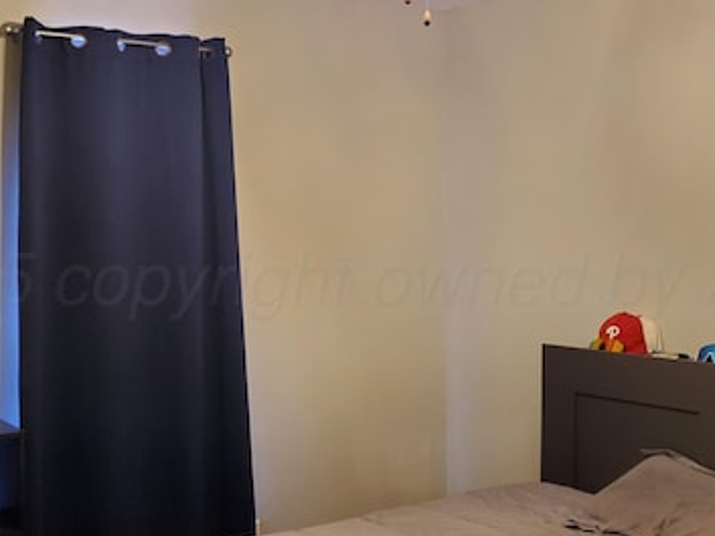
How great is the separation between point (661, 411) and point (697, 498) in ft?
1.53

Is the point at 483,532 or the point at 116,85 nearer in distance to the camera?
the point at 483,532

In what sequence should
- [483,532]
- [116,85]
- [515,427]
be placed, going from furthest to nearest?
[515,427], [116,85], [483,532]

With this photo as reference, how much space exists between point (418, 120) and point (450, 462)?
1.53 metres

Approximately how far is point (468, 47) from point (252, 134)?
107 centimetres

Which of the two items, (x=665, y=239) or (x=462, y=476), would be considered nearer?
(x=665, y=239)

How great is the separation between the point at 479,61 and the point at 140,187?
5.24ft

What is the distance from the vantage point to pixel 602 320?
12.4 feet

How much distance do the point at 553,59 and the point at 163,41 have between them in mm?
1517

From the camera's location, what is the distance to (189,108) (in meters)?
3.60

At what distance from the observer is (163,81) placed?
3547 millimetres

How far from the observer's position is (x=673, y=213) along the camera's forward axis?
3.50 m

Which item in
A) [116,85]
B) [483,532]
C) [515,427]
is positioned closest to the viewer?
[483,532]

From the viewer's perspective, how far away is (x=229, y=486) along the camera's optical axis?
12.0 feet

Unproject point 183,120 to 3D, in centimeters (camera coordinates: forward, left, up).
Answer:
(358, 63, 53)

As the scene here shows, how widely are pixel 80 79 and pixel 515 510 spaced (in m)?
2.05

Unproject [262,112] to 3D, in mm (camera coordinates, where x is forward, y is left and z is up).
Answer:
(3906, 376, 614)

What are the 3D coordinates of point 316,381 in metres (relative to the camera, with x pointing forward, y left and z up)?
(4.06, 0.17, -0.47)

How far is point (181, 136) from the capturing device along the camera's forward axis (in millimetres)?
3580

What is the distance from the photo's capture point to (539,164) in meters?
4.00

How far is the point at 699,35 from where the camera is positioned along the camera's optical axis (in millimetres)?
3408

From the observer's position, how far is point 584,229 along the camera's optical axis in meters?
3.83

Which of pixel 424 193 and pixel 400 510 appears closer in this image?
pixel 400 510
